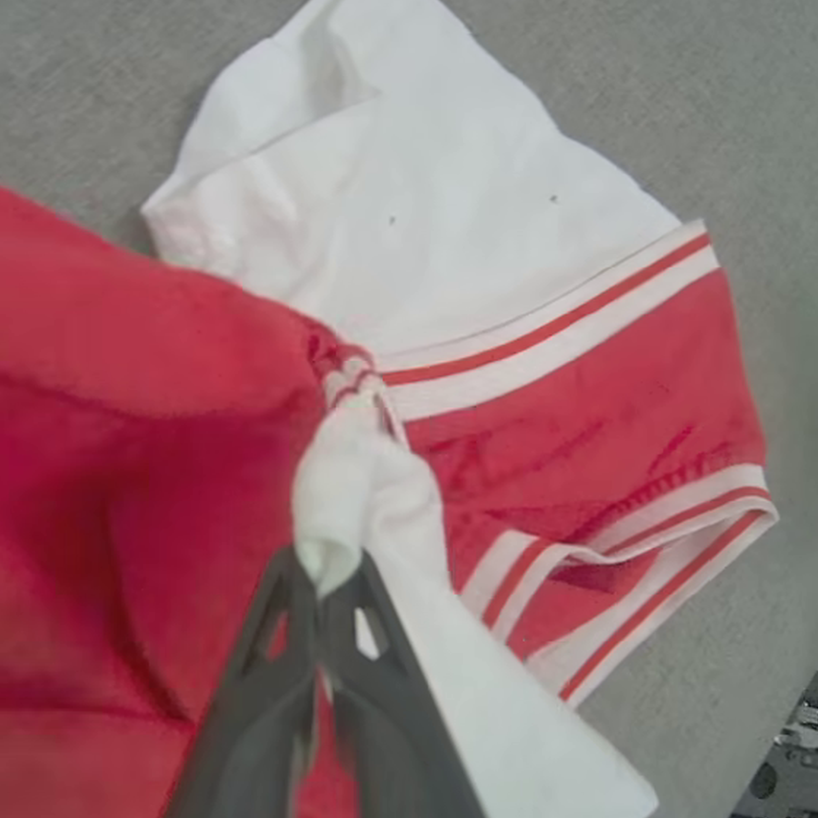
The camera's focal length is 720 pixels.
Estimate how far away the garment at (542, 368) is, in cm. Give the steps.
Real span: about 20.2 cm
Opposite edges: (259, 43), (719, 570)
Span in the image = sqrt((719 - 259)^2 + (570 - 43)^2) = 700 px
Depth = focal length * real span / span in the image = 720 * 20.2 / 700 = 20.8 cm
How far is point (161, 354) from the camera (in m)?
0.148
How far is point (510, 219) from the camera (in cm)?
20.6
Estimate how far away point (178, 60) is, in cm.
18.7
